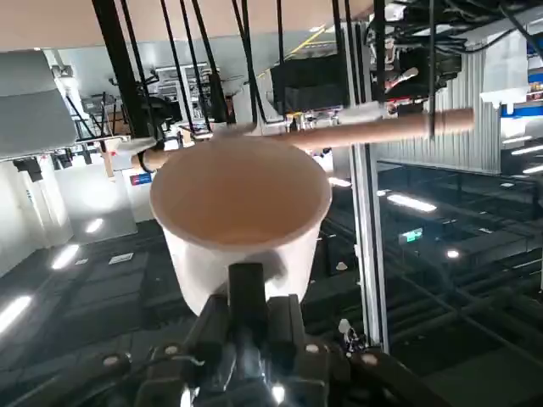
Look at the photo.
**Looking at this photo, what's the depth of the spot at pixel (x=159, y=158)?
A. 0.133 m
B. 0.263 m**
B. 0.263 m

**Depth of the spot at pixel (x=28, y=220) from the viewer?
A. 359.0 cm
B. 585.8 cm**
B. 585.8 cm

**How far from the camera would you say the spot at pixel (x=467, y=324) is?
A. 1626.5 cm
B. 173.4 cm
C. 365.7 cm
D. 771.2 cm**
C. 365.7 cm

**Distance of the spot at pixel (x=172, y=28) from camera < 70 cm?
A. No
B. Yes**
B. Yes

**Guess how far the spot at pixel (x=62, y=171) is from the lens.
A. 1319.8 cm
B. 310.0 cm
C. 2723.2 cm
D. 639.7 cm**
D. 639.7 cm

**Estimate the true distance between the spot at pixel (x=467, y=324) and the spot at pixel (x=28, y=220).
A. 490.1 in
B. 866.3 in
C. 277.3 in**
C. 277.3 in

